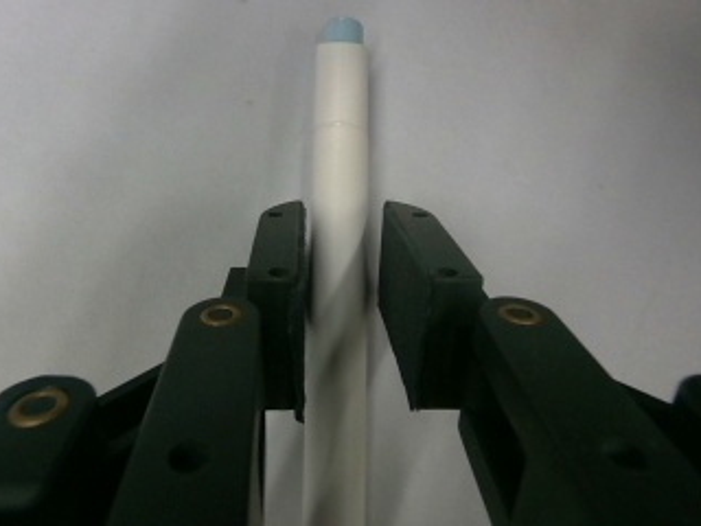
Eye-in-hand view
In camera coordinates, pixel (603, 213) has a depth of 12.0 cm.
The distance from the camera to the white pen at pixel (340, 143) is 9.9 cm.
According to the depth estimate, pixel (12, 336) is 10.1 cm from the camera.
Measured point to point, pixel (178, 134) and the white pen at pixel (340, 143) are 4.3 cm apart.
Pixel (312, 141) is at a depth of 11.6 cm.
